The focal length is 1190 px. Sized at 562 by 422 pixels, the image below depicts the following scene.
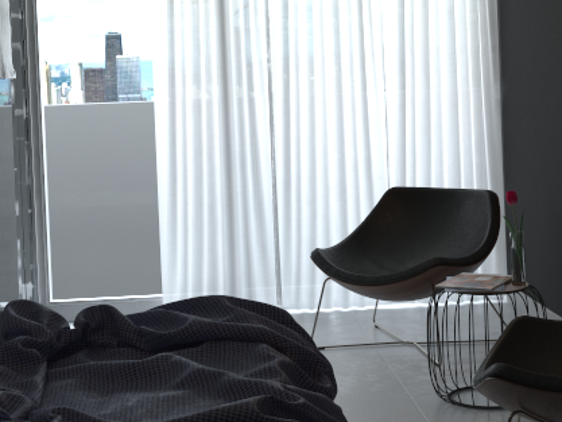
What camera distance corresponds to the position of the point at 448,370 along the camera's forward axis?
16.6 feet

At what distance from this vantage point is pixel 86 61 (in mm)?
6276

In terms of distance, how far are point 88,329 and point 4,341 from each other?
22 cm

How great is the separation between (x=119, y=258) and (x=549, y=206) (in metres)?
2.28

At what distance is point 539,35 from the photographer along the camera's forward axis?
18.3 ft

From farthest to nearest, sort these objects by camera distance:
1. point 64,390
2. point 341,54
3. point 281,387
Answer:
point 341,54 > point 64,390 > point 281,387

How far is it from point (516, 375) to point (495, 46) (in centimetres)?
342

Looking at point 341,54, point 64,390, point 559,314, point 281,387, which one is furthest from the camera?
point 341,54

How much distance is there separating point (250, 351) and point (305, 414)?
44 centimetres

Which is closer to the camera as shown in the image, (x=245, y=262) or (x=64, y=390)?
(x=64, y=390)

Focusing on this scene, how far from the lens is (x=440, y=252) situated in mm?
5658

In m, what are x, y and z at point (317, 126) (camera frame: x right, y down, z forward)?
(0.19, -0.45, 6.30)

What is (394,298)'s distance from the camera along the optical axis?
527 cm

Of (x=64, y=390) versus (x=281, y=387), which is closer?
(x=281, y=387)

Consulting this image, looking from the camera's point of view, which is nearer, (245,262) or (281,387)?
(281,387)

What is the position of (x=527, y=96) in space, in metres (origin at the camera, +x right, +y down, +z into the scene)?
(1.22, -0.57, 5.85)

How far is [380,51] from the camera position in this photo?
6262 mm

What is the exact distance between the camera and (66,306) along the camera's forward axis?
20.8 ft

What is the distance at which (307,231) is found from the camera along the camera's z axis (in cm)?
635

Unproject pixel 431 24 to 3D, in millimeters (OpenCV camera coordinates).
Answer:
(805, -992, 6298)

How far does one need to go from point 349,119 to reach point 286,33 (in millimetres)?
575

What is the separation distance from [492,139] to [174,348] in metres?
3.58

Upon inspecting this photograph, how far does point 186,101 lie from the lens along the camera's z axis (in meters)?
6.23
